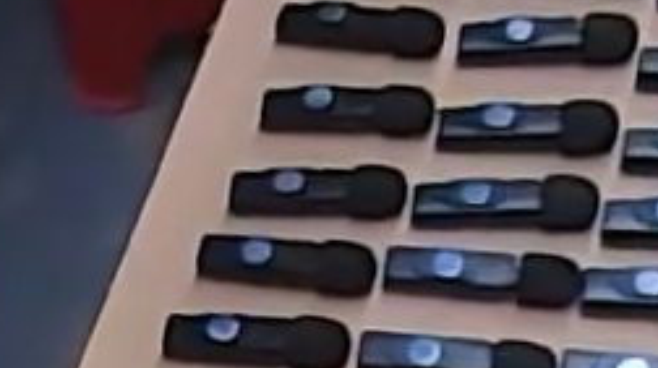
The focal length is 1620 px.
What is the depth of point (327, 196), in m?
0.601
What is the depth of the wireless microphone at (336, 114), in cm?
62.6
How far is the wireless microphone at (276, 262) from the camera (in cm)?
59.6
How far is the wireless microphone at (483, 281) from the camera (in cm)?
57.6
